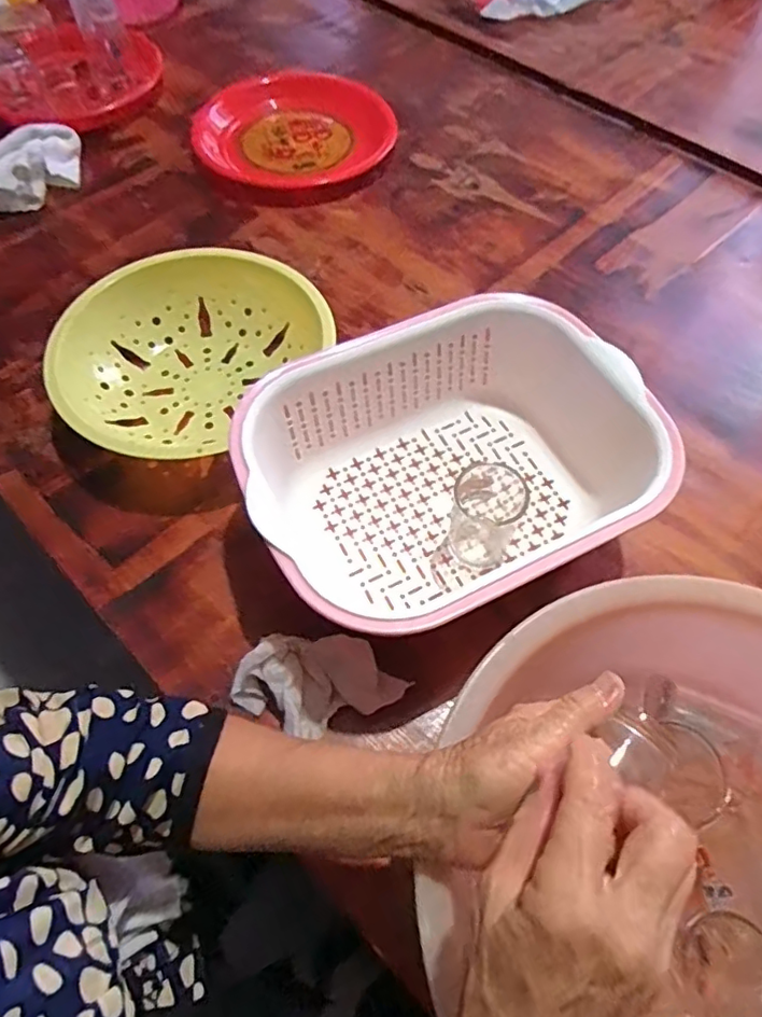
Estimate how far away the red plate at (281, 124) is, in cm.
81.5
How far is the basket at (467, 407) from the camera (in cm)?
49.2
